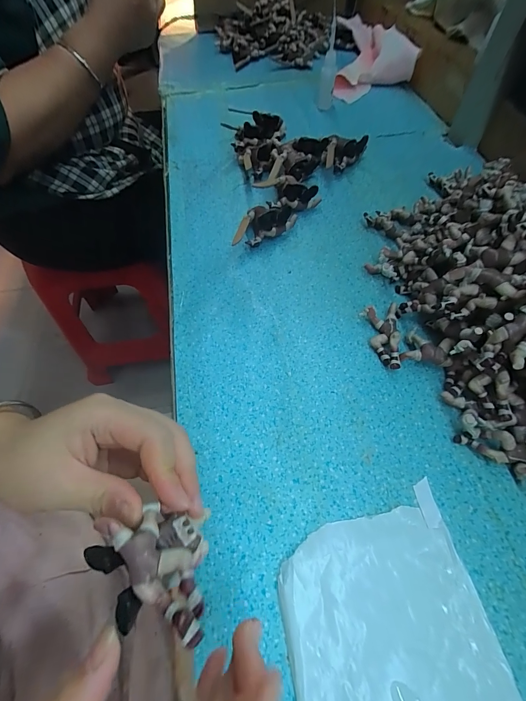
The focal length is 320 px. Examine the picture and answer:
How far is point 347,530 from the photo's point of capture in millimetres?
212

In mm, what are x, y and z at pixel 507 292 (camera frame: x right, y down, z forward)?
(172, -41, 224)

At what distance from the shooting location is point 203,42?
640mm

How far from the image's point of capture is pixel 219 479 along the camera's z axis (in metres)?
0.23

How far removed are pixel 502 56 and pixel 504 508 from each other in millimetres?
493

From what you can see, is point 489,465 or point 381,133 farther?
point 381,133

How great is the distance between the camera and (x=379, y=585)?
197 mm

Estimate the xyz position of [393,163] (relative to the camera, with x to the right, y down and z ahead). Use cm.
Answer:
(17.6, -25.3, 43.1)

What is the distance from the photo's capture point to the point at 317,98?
1.698 feet

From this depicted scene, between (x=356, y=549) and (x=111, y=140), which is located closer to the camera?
(x=356, y=549)

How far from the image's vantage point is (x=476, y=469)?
0.23 m

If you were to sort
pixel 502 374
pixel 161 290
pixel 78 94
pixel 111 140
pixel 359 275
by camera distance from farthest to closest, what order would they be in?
pixel 161 290 > pixel 111 140 > pixel 78 94 > pixel 359 275 > pixel 502 374

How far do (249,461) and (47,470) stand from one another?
0.412 ft

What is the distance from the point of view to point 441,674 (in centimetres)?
17.7

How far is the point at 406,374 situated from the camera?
0.886 feet

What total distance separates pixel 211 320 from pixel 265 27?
64.5 cm

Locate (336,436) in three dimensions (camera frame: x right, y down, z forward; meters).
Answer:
(0.056, 0.066, 0.245)

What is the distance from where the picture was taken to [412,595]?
19.4 cm

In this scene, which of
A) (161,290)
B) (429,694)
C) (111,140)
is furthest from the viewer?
(161,290)

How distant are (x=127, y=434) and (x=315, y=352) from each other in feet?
0.55

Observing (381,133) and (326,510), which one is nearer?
(326,510)

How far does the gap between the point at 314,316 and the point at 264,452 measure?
135 mm

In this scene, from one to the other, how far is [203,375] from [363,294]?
0.17 meters
